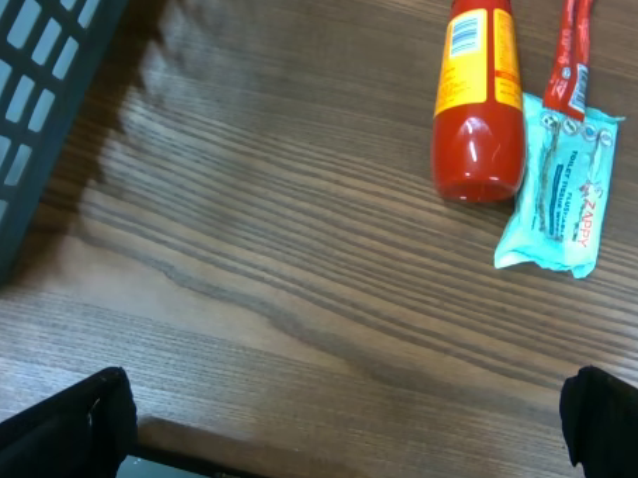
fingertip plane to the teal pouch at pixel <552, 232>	20.6 cm.
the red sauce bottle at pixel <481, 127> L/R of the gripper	Right.
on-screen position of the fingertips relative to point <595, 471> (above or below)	Above.
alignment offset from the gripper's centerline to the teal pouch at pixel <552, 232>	13.5 cm right, 6.4 cm down.
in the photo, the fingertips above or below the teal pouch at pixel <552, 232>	Below.
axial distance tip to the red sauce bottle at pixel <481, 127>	21.1 cm.
